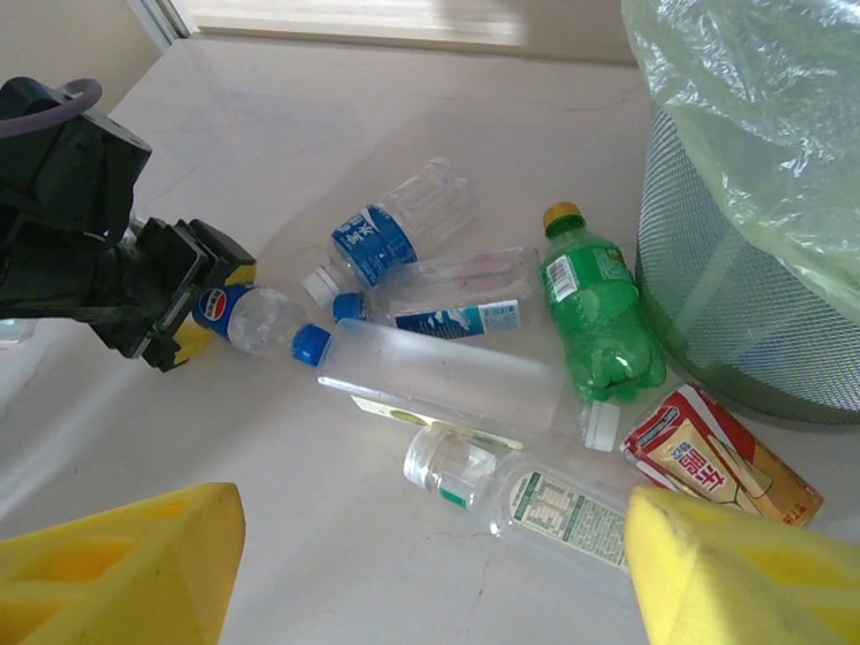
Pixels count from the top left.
If you counted objects on each side of the photo's vertical midline, which side's count, left or right, would include the bottle at column 613, row 352?
A. left
B. right
Answer:
B
Should a stitched panorama frame go on the right or left edge to reveal more space on the side of the gripper opposite the blue cap at column 312, row 339?
A. right
B. left
Answer:
A
Held up as a printed transparency and seen from its reverse side, which side of the bottle at column 613, row 352 would the blue cap at column 312, row 339 be on, left or right?
A. right
B. left
Answer:
A
